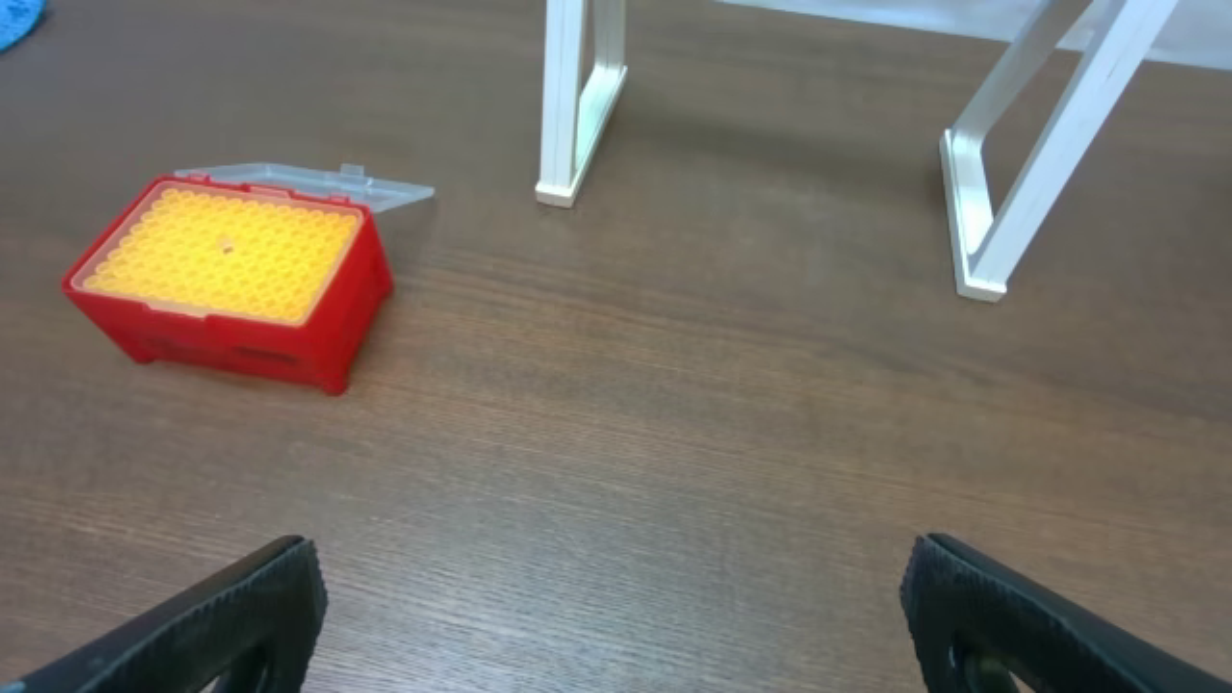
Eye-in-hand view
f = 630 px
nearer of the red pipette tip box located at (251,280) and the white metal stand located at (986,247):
the red pipette tip box
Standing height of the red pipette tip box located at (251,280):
60 mm
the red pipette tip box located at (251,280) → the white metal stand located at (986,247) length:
408 mm
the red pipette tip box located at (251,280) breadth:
98 mm
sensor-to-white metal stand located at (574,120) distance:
391 mm
